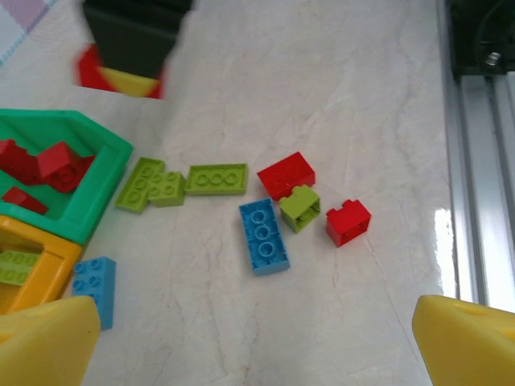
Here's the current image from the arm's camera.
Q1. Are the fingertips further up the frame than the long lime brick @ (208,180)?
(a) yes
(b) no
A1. (b)

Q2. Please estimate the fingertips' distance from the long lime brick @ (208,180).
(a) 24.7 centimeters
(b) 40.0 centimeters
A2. (a)

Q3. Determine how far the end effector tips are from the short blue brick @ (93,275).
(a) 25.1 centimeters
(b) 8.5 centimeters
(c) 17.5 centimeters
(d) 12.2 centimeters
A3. (a)

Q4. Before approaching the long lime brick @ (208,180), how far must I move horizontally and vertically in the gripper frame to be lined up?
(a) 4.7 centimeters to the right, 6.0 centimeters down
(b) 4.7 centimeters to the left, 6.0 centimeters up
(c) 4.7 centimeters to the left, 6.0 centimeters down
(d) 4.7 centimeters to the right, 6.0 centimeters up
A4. (c)

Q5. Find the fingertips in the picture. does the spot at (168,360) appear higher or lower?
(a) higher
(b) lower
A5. (b)

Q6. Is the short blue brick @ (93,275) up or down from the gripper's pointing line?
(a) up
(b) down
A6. (b)

